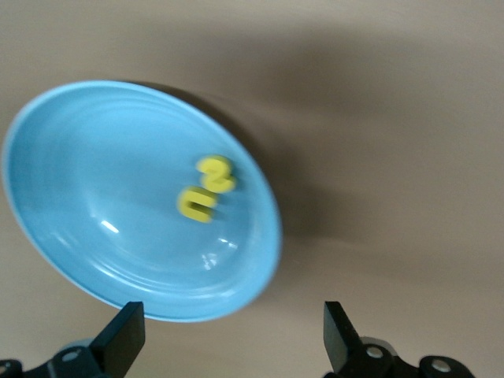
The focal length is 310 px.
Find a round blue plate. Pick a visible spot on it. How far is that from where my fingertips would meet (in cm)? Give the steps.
Where the fingertips would meet: at (235, 307), depth ~ 16.4 cm
Round blue plate: at (71, 150), depth ~ 20.7 cm
Forward = object depth - fingertip depth = 20.7 - 16.4 = 4.3 cm
Right of the fingertips ~ -11.5 cm
Down from the fingertips ~ -9.1 cm
Distance = sqrt(forward**2 + right**2 + down**2) = sqrt(4.3**2 + (-11.5)**2 + (-9.1)**2) = 15.3 cm
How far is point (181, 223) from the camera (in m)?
0.23
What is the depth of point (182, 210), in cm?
21.2
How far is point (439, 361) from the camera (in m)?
0.10
